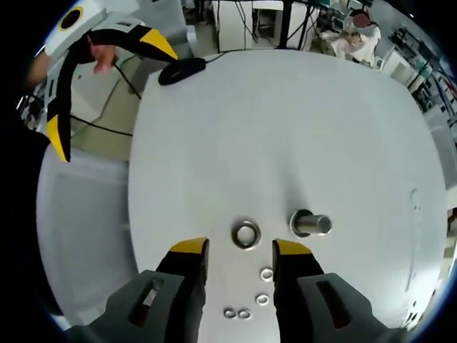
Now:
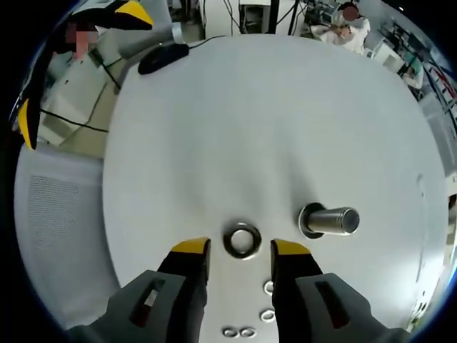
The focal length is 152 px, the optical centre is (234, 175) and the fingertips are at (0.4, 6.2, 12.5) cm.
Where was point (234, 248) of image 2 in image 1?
[239, 240]
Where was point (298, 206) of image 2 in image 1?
[290, 211]
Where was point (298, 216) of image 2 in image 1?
[289, 219]
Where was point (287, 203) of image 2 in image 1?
[282, 208]
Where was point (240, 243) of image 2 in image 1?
[244, 237]
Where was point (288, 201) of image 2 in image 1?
[284, 207]
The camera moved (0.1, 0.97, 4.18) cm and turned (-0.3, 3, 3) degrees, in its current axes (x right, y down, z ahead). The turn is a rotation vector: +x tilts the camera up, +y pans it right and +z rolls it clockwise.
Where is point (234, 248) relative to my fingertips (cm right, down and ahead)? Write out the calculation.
In image 1: (239, 240)
Lens distortion: small
Without the rotation = (239, 240) rotated by (0.3, -3, -3) degrees = (234, 239)
Parallax in y = 239 - 248 = -9 px, too small to triangulate
Estimated depth ≈ 13.4 cm
Right of the camera ≈ 0.0 cm
Down from the camera ≈ 7.0 cm
Offset = (right, down, depth) - fingertips = (0.0, 7.0, 13.4) - (0.4, 6.2, 12.5) = (-0.4, 0.8, 0.9) cm
Between the fingers? maybe
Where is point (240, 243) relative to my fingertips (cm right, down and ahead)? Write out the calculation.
In image 1: (244, 237)
Lens distortion: small
Without the rotation = (244, 237) rotated by (0.3, -3, -3) degrees = (239, 236)
Parallax in y = 236 - 243 = -7 px, too small to triangulate
Estimated depth ≈ 13.5 cm
Right of the camera ≈ 0.6 cm
Down from the camera ≈ 6.6 cm
Offset = (right, down, depth) - fingertips = (0.6, 6.6, 13.5) - (0.4, 6.2, 12.5) = (0.2, 0.4, 1.0) cm
Between the fingers? maybe
